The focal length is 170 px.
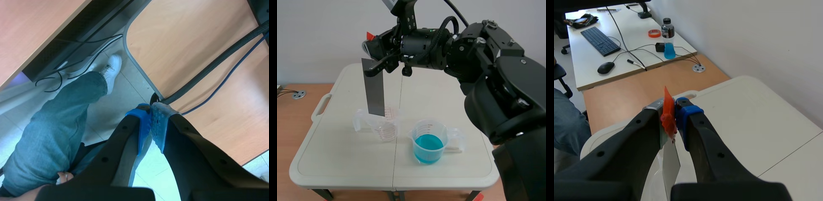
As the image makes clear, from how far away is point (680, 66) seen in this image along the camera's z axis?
939mm

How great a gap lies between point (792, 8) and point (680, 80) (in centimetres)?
54.6

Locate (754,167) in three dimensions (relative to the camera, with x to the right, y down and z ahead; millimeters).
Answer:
(135, 144, 347)

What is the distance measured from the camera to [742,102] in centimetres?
47.2

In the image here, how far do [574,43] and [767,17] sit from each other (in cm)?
116.6

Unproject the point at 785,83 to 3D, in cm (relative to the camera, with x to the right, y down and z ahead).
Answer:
(34.8, -5.8, 59.8)

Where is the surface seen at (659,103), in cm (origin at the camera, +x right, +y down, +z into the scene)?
(-2.2, 0.3, 11.4)

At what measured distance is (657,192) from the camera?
0.31 m

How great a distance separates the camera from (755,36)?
635 millimetres

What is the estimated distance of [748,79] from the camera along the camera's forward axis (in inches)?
21.15

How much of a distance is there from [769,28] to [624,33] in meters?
1.00

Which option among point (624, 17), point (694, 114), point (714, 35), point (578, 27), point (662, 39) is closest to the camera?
point (694, 114)

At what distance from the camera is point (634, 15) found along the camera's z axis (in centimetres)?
139.9

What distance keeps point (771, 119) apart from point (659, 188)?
0.32 m

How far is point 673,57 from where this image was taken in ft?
3.21

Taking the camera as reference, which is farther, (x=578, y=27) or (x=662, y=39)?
(x=578, y=27)

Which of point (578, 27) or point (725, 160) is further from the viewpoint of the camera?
point (578, 27)

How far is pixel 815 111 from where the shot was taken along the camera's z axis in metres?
0.54

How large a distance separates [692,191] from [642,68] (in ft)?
3.05

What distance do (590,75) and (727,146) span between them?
82.3 centimetres

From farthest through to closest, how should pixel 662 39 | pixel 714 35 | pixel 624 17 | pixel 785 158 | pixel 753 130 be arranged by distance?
pixel 624 17
pixel 662 39
pixel 714 35
pixel 753 130
pixel 785 158

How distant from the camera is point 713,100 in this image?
0.47 meters
